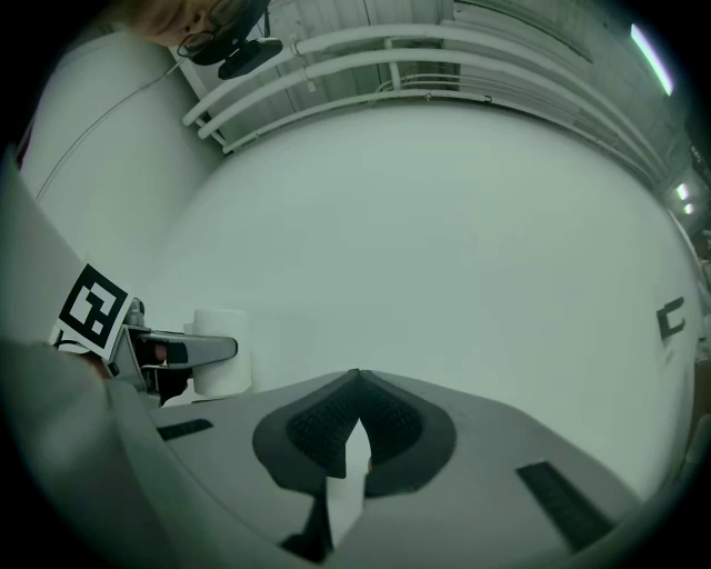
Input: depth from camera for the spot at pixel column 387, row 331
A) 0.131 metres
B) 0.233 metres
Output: B
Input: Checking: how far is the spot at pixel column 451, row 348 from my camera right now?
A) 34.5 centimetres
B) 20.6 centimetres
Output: B
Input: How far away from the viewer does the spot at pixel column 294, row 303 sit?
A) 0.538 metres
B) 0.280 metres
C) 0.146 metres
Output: B
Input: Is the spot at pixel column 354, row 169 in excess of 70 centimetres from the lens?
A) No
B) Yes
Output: A
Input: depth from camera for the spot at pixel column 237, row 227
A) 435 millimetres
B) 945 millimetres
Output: A
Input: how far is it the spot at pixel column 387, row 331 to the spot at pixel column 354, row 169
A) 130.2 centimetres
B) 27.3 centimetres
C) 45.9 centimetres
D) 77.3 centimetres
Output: C
